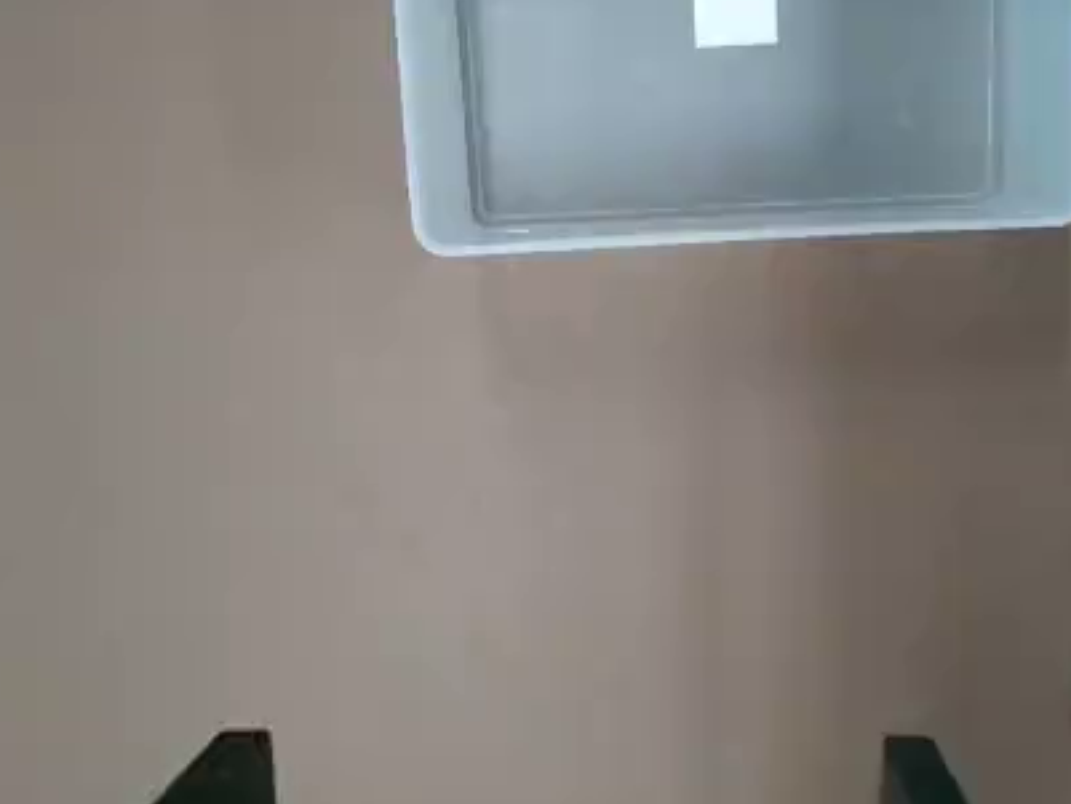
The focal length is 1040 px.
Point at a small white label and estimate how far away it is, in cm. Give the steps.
Pixel: (733, 14)
Opposite edges: (696, 13), (775, 8)
Apparent span = √((775 − 696)² + (13 − 8)²) = 79 px
Real span ≈ 4.4 cm
Distance from the camera = focal length × real span / apparent span = 1040 × 4.4 / 79 = 57.9 cm
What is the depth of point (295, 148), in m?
0.584
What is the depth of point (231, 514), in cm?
62.1
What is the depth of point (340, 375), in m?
0.606
